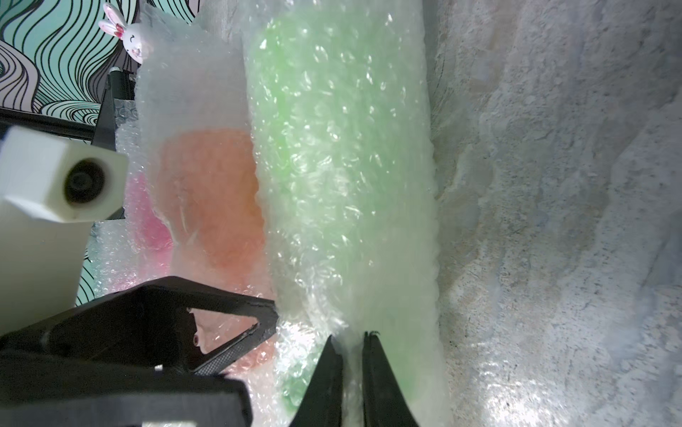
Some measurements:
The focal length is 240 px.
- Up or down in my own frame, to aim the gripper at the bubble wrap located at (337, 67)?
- up
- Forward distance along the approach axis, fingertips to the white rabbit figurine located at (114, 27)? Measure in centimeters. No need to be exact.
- 26 cm
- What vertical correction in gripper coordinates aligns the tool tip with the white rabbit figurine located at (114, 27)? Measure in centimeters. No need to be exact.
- 14 cm up
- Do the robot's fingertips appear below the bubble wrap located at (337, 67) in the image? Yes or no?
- yes
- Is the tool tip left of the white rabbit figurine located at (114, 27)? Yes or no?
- no
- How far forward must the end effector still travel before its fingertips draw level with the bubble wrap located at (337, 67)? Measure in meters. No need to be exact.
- 0.04 m
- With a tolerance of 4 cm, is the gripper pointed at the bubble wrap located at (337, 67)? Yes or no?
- no
